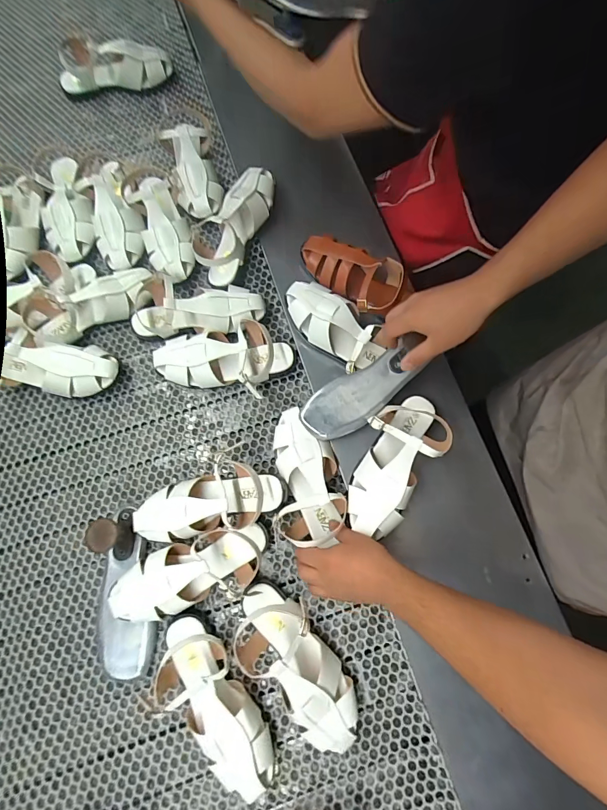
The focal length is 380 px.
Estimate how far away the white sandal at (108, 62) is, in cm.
85.7
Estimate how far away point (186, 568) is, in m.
0.534
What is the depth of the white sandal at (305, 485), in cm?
61.3
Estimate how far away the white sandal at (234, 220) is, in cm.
71.8
